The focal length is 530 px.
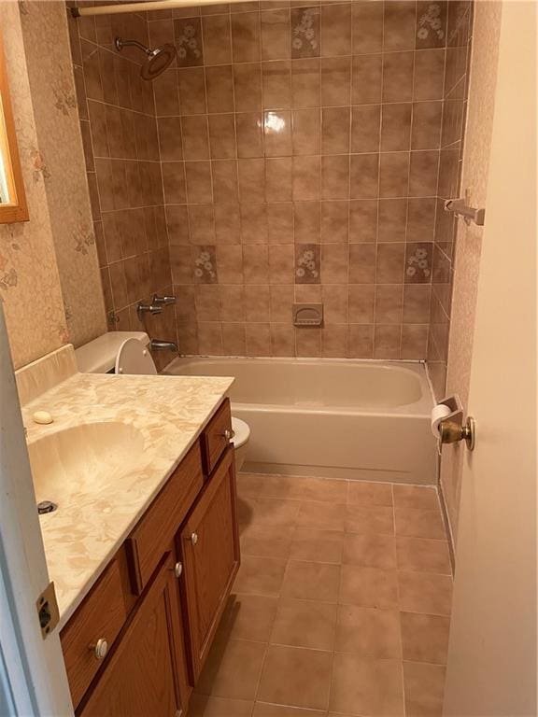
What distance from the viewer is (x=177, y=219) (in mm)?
3178

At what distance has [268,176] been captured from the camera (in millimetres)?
3014

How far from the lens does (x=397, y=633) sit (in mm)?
1748

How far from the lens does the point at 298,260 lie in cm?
312

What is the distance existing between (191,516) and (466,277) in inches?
50.9

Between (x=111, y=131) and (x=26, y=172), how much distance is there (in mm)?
1080

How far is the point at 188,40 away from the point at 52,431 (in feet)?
8.03

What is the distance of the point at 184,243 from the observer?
10.6 ft

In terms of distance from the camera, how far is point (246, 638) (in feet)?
5.72

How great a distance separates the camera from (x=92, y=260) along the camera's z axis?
2.18 meters

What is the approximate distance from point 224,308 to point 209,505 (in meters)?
1.98

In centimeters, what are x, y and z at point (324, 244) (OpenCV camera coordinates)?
(32, -66, 306)

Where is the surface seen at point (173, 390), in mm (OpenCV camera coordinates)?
(-279, 94, 1539)

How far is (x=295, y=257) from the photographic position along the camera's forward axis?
312 cm

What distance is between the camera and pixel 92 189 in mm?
2270

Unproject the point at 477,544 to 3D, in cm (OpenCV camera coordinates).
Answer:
(35, 32, 90)

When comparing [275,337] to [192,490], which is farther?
[275,337]

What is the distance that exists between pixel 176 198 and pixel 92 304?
4.03 ft

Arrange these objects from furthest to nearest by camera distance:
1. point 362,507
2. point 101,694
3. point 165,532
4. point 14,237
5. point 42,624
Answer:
1. point 362,507
2. point 14,237
3. point 165,532
4. point 101,694
5. point 42,624

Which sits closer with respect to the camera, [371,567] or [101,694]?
[101,694]

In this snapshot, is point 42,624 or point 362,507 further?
point 362,507

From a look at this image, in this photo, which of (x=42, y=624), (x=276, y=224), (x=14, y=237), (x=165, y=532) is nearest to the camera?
(x=42, y=624)

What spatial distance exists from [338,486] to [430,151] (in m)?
1.82
